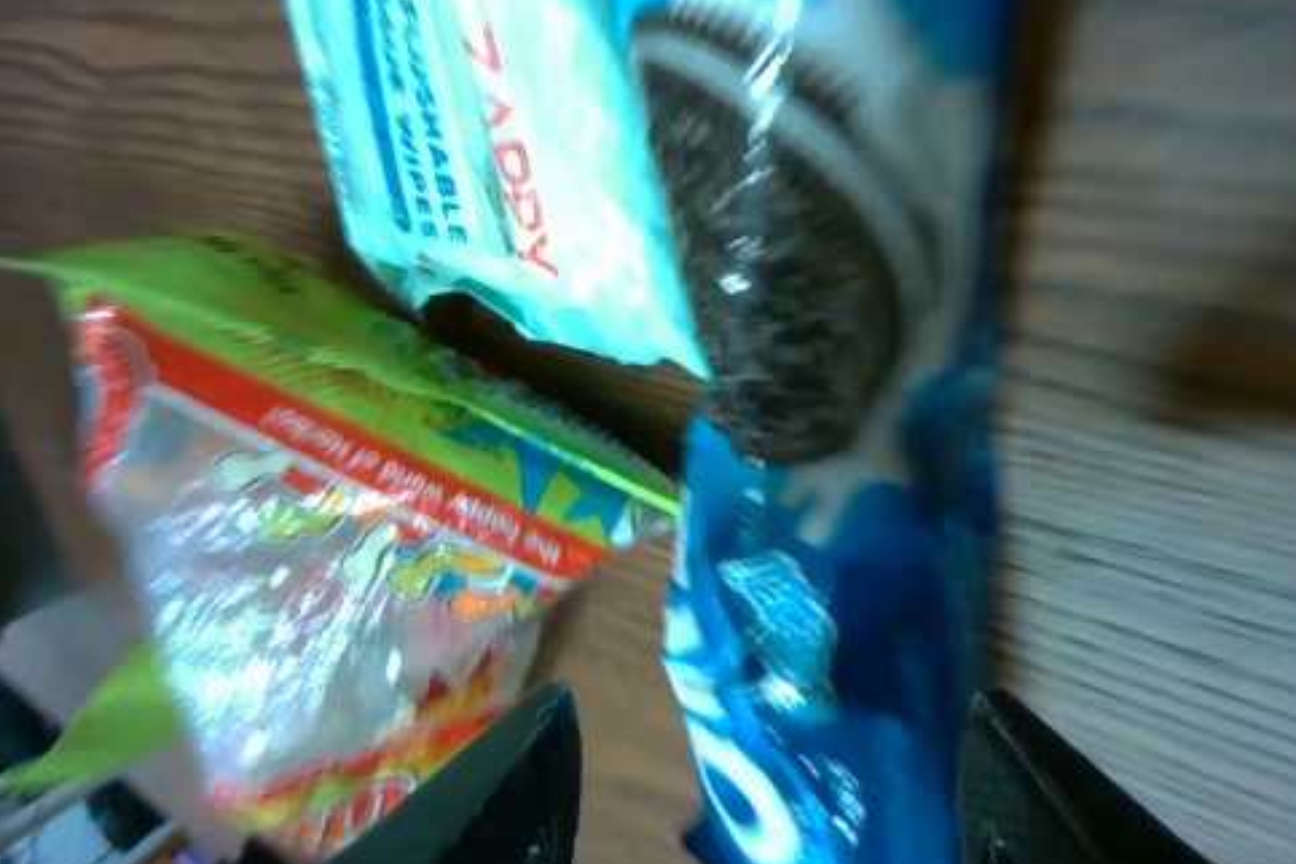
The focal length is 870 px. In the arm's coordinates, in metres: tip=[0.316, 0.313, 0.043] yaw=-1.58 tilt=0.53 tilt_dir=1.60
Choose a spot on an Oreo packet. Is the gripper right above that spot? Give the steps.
Oreo packet: at (827, 419)
Spot straight below the gripper: (845, 631)
Error right in the picture ≈ -0.002 m
Error up in the picture ≈ 0.031 m
Picture right, in the arm's axes = (cos(yaw), sin(yaw)) = (cos(-1.58), sin(-1.58)) = (-0.009, -1.000)
Picture up, in the arm's axes = (-sin(yaw), cos(yaw)) = (1.000, -0.009)
Move = error right · picture right + error up · picture up = -0.002 · (-0.009, -1.000) + 0.031 · (1.000, -0.009) = (0.031, 0.002) m
Target = tip + move = (0.316, 0.313) + (0.031, 0.002) = (0.347, 0.315) m
Distance to move = √(0.031² + 0.002²) = 0.031 m
Lined up (within 0.02 m)? 0.031 ≥ 0.02, so no
